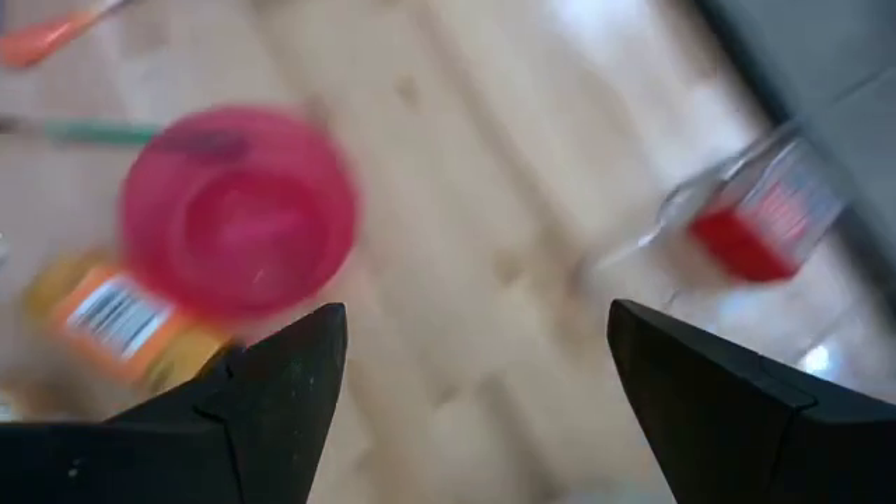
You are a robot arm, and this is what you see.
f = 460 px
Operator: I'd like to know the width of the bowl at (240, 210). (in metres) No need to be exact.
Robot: Best guess: 0.14 metres.
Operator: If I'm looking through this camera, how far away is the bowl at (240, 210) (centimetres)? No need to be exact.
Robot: It's roughly 28 centimetres from the lens.
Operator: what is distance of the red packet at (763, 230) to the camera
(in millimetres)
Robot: 300 millimetres from the camera.
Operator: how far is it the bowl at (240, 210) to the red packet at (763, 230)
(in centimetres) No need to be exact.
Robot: Straight line: 34 centimetres.
